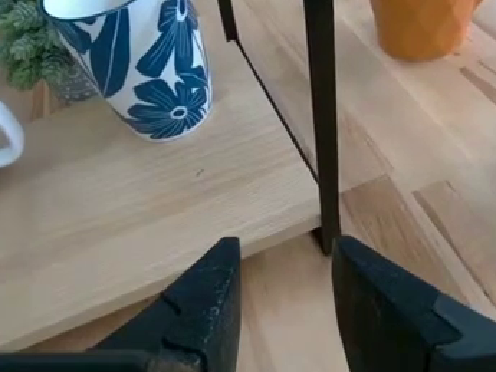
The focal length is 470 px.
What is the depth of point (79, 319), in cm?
26.2
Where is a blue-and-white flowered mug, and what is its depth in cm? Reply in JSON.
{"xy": [118, 9], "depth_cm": 24.3}
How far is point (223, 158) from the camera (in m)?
0.31
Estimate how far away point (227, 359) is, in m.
0.08
